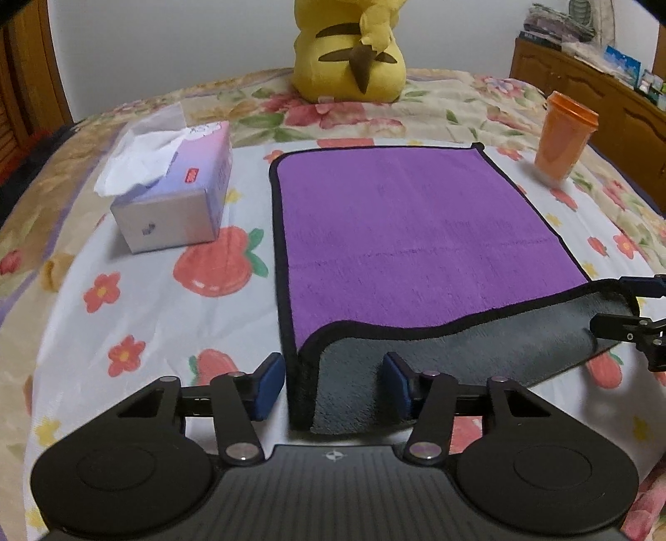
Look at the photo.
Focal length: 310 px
which of the surface at (352, 352) and the surface at (464, 247) does the camera see from farther away
the surface at (464, 247)
How far back from the lens is the surface at (118, 341) (inches)?
roughly 7.2 inches
Can you tell how far the surface at (166, 67) is from the camera (inches)?
roughly 41.3 inches
What distance is the surface at (108, 127) from the camera at (inches)?
roughly 18.4 inches
Between the surface at (575, 276) and the surface at (246, 388), which is further from where the shot was taken?
the surface at (575, 276)
